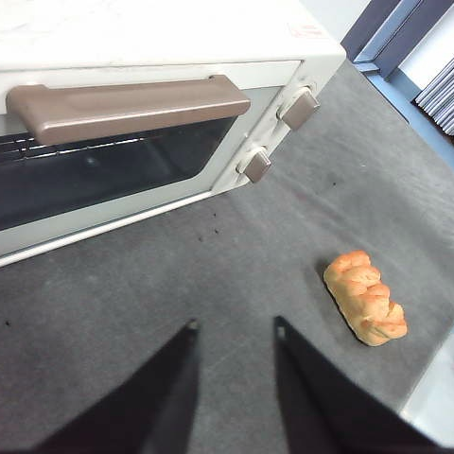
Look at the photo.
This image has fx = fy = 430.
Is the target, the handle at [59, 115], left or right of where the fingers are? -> Left.
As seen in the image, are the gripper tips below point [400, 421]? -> No.
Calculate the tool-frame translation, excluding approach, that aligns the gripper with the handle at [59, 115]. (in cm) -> Left: 7.9 cm, up: 5.1 cm.
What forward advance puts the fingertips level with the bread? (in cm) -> 28.2 cm.
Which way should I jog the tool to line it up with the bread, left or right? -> Right.
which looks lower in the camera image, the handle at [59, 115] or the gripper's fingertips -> The gripper's fingertips.
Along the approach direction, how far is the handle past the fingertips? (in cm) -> 8.8 cm.
